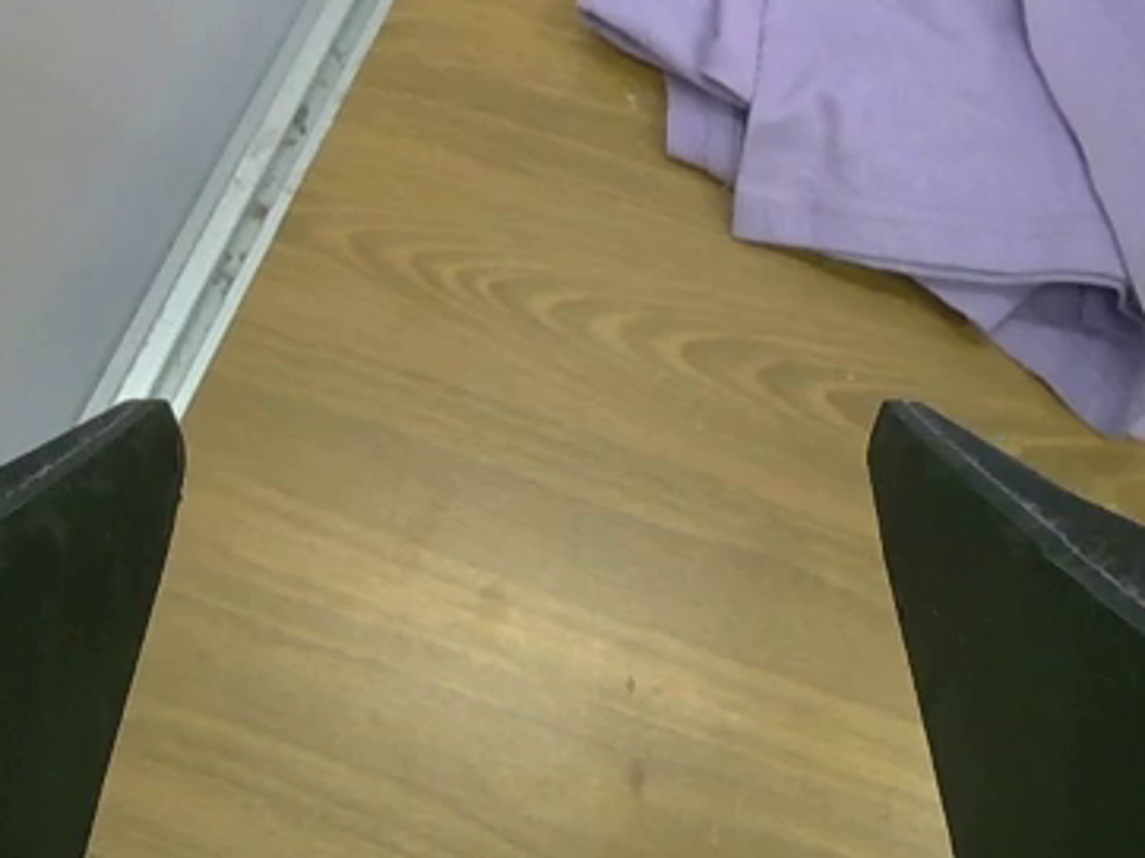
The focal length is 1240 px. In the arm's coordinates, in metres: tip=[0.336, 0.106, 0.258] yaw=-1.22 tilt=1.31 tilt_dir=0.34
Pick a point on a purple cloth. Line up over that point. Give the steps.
Purple cloth: pixel (940, 55)
Going straight down, the gripper lands at: (519, 685)
Offset right in the picture ≈ 0.137 m
Offset up in the picture ≈ 0.198 m
Picture right, in the arm's axes = (cos(yaw), sin(yaw)) = (cos(-1.22), sin(-1.22)) = (0.344, -0.939)
Picture up, in the arm's axes = (-sin(yaw), cos(yaw)) = (0.939, 0.344)
Move = offset right × picture right + offset up × picture up = 0.137 × (0.344, -0.939) + 0.198 × (0.939, 0.344) = (0.233, -0.061) m
New position = tip + move = (0.336, 0.106) + (0.233, -0.061) = (0.569, 0.045) m
Distance to move = √(0.233² + (-0.061)²) = 0.241 m
Lined up already (within 0.02 m)? 0.241 ≥ 0.02, so no
